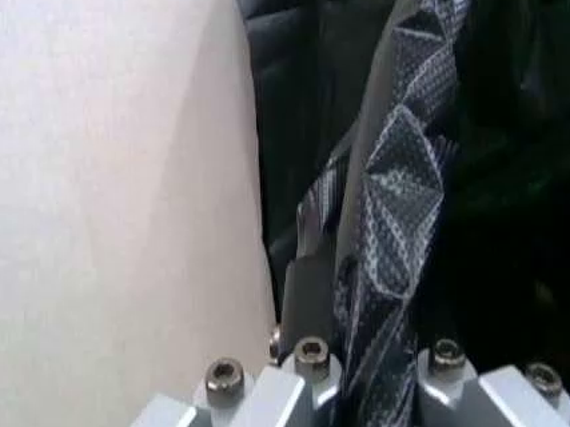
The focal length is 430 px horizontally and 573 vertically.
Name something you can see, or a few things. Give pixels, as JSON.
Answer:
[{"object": "garbage bag", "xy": [391, 262]}]

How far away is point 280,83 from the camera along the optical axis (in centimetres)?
31.7

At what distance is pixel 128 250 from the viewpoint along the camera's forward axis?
0.379 meters

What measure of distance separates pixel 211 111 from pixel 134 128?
0.206ft

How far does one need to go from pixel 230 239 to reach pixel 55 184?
0.144 metres

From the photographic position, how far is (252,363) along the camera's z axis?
43.5 centimetres

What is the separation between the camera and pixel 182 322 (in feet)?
1.331

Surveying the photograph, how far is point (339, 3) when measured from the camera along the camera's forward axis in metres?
0.347

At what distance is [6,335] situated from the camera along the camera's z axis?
364 millimetres

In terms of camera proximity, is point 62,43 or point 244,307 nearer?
point 62,43

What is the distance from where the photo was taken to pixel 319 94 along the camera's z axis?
335 mm

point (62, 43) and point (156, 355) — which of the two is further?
point (156, 355)

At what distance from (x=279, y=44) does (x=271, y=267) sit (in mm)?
128

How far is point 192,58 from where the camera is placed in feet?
1.190

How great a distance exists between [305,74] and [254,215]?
0.120m

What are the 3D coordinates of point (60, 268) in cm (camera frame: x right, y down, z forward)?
(-18.3, 3.5, 36.6)

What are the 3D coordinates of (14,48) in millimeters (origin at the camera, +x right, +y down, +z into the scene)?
(-193, -88, 328)
